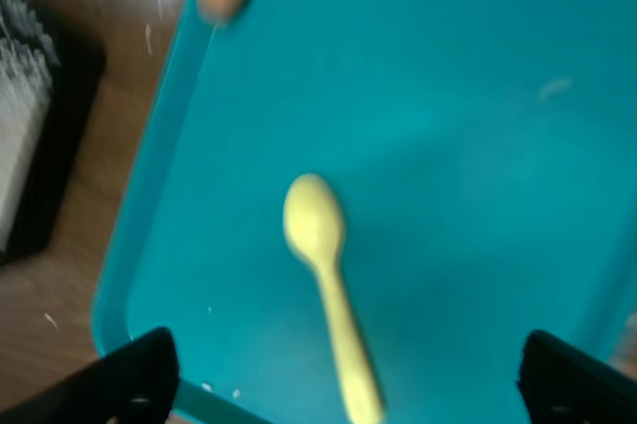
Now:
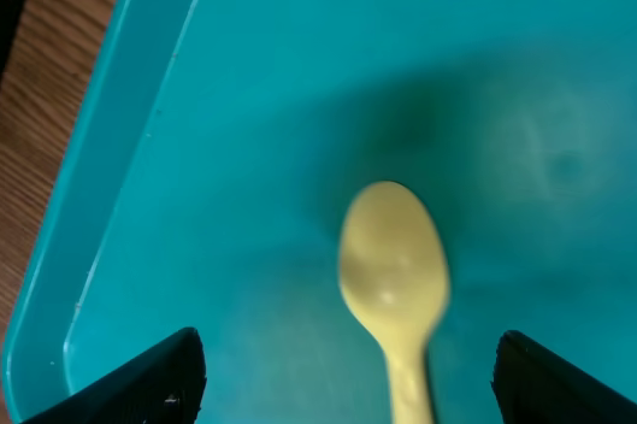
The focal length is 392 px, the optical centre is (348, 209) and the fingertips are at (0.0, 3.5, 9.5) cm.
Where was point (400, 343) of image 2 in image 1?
[322, 251]
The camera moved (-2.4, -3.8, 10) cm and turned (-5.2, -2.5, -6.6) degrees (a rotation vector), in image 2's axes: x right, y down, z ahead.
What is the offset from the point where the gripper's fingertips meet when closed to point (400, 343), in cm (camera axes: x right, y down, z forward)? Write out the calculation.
Same point in image 1: (322, 251)
Lens distortion: small
With the camera's turn undone = (322, 251) rotated by (5.2, 2.5, 6.6) degrees = (337, 213)
Shift in y = 213 - 343 = -130 px
Pixels from centre = 213 - 209 = 4 px
Depth = (focal length * move down - pixels from centre * move ahead) / shift = (392 * (-3.8) - 4 * 10) / (-130) = (-1489.6 - 40) / (-130) = -1529.6 / (-130) = 11.8 cm
Right of the camera = (x - centre x) * depth / focal length = (400 - 348) * 11.8 / 392 = 1.6 cm
Down from the camera = (y - centre y) * depth / focal length = (343 - 209) * 11.8 / 392 = 4.0 cm
Offset = (right, down, depth) - fingertips = (1.6, 4.0, 11.8) - (0.0, 3.5, 9.5) = (1.6, 0.5, 2.3) cm
Between the fingers? no
